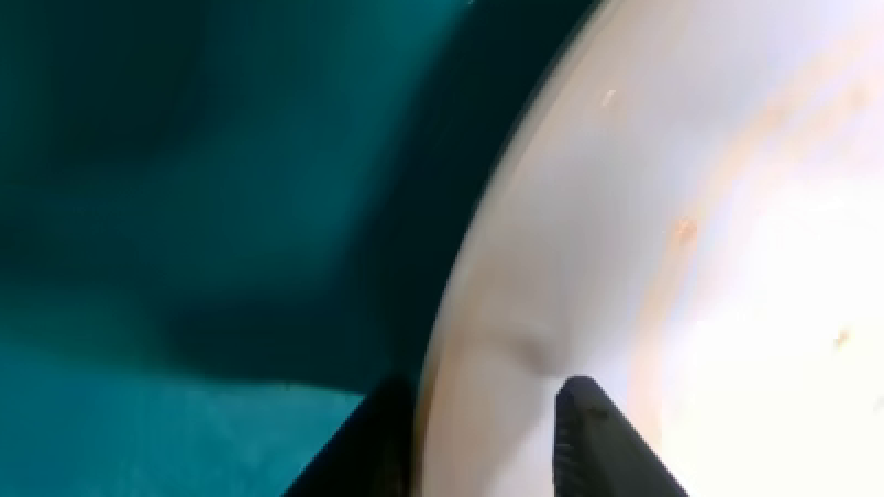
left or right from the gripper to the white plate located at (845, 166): Right
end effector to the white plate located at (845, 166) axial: 3 cm
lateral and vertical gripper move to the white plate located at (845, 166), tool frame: 6 cm to the right, 2 cm up
